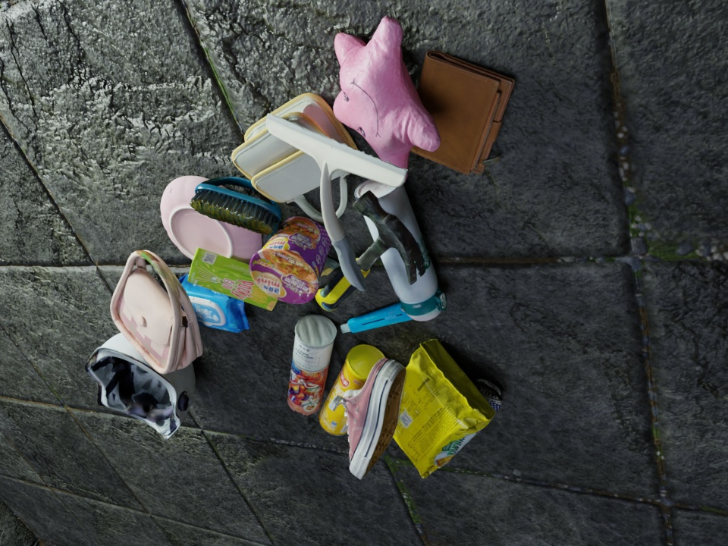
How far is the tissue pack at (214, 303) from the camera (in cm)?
127.7
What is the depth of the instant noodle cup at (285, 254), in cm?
105.3
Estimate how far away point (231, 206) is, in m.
1.025
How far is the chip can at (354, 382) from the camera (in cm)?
124.6
